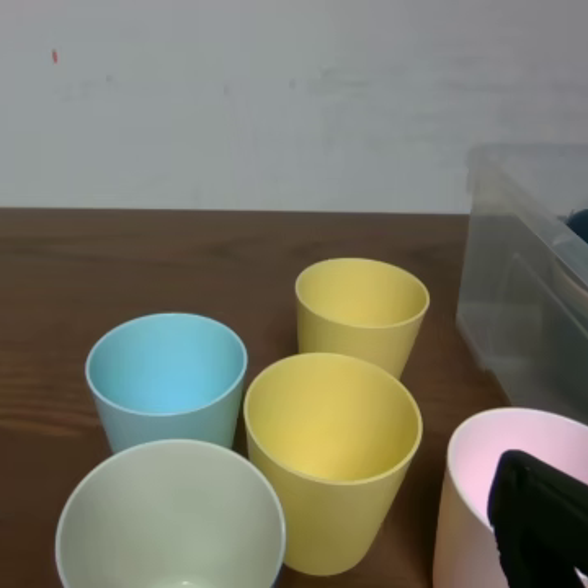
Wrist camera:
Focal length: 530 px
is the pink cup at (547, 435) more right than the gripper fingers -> yep
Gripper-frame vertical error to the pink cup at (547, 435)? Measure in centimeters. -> down: 8.0
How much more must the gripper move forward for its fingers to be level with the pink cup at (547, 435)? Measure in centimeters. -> 10.5
